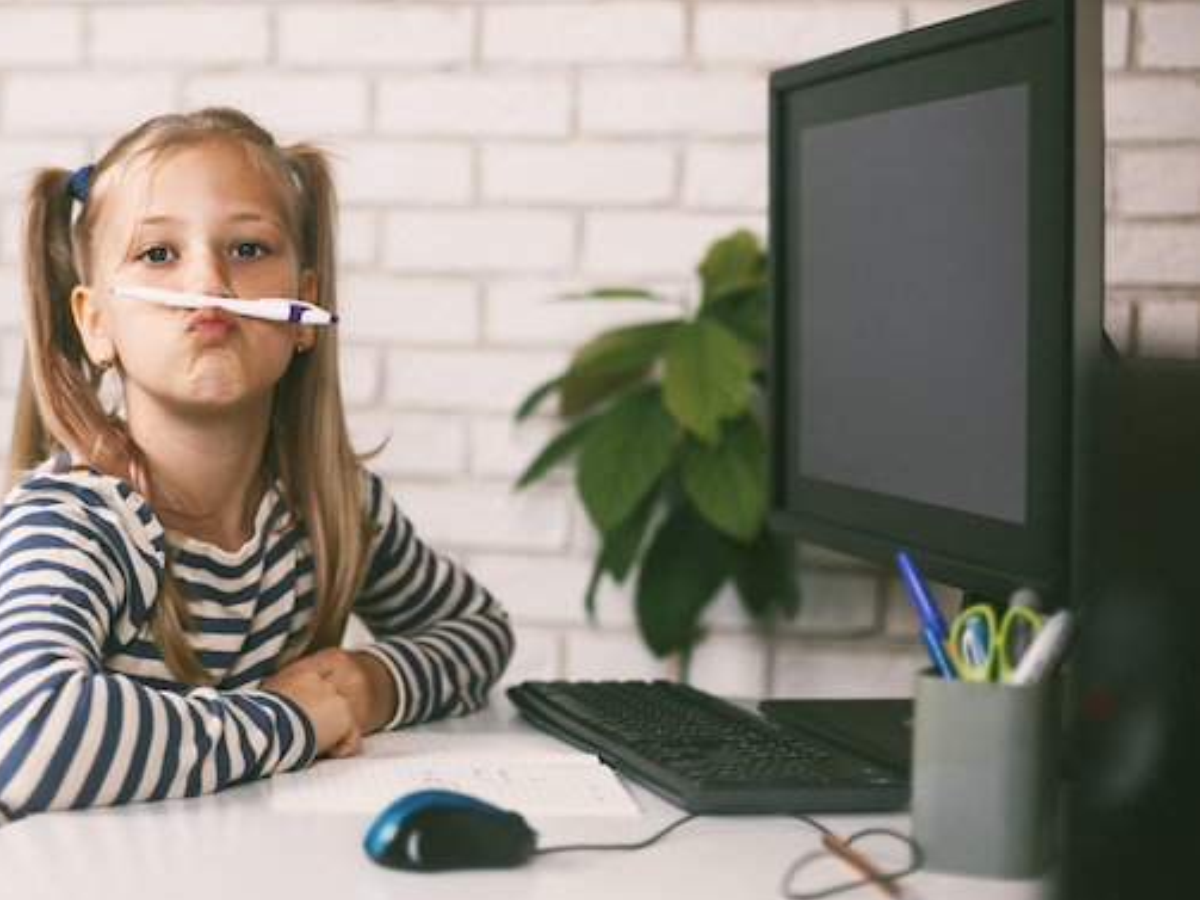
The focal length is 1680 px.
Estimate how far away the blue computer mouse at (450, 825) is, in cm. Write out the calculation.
Opposite edges: (363, 836), (537, 836)
Physical size across the line of sight ≈ 9.6 cm
Size in the image = 537 - 363 = 174 px
Depth = focal length * physical size / size in the image = 1680 * 9.6 / 174 = 92.7 cm
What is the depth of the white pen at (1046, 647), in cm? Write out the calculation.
Opposite edges: (1069, 610), (1025, 685)
Physical size across the line of sight ≈ 5.0 cm
Size in the image = sqrt((1069 - 1025)^2 + (685 - 610)^2) = 87 px
Depth = focal length * physical size / size in the image = 1680 * 5.0 / 87 = 96.6 cm
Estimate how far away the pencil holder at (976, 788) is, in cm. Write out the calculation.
Opposite edges: (985, 682), (986, 878)
Physical size across the line of sight ≈ 10.9 cm
Size in the image = sqrt((986 - 985)^2 + (878 - 682)^2) = 196 px
Depth = focal length * physical size / size in the image = 1680 * 10.9 / 196 = 93.4 cm
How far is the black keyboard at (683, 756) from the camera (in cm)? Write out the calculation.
Opposite edges: (509, 688), (907, 804)
Physical size across the line of sight ≈ 29.7 cm
Size in the image = sqrt((907 - 509)^2 + (804 - 688)^2) = 415 px
Depth = focal length * physical size / size in the image = 1680 * 29.7 / 415 = 120.2 cm
